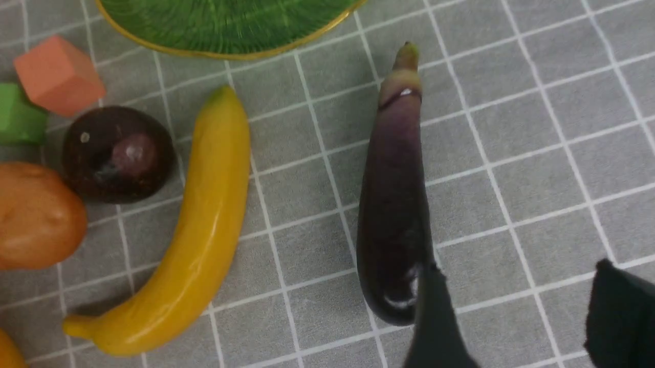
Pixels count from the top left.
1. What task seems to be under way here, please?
Possibly picking up a toy item
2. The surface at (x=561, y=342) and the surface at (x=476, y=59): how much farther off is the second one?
4.4cm
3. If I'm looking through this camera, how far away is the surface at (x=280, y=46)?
30.4cm
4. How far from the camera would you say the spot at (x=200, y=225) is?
26.9cm
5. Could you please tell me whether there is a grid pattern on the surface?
Yes, there is.
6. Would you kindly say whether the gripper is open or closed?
It looks open.
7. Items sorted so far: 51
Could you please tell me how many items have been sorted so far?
51 items
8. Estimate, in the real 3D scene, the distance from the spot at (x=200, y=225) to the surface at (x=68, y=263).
11.5cm
